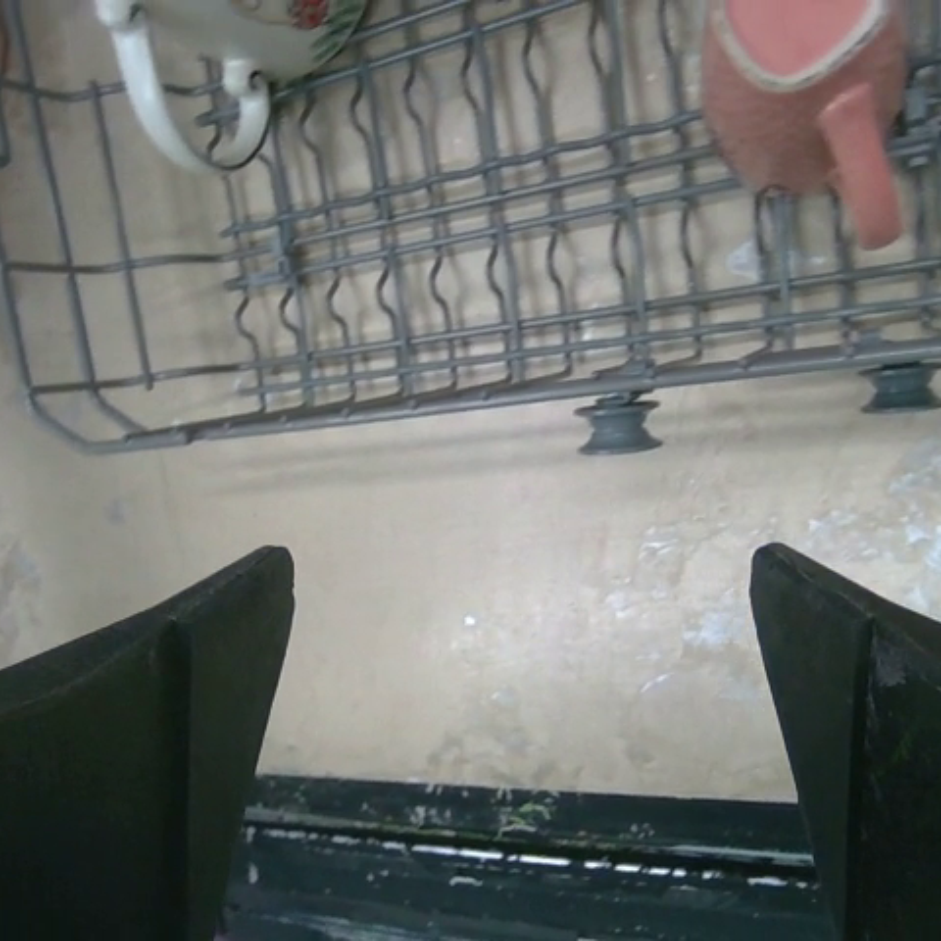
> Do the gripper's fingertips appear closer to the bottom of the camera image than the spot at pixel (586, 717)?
Nope.
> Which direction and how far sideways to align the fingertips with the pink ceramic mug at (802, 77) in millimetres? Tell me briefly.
Estimate: 76 mm right.
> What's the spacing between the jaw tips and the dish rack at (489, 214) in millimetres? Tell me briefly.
Estimated at 244 mm.
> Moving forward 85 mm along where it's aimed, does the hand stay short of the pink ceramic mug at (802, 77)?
yep
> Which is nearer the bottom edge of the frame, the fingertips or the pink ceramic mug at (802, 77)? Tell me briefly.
The fingertips are nearer the bottom of the frame than the pink ceramic mug at (802, 77).
